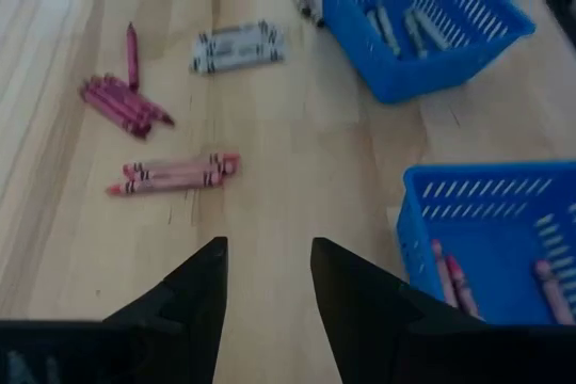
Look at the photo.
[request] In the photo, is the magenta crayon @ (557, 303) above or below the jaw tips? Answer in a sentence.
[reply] In the photo, the magenta crayon @ (557, 303) is below the jaw tips.
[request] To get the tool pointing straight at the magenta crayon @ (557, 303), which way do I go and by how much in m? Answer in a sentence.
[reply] The in-plane displacement between the gripper axis and the magenta crayon @ (557, 303) amounts to 0.182 metres to the right and 0.078 metres down.
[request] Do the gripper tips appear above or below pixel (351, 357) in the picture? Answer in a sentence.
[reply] The gripper tips appear above pixel (351, 357) in the picture.
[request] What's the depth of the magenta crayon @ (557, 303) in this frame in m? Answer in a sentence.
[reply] From the lens, the magenta crayon @ (557, 303) is about 0.208 metres away.
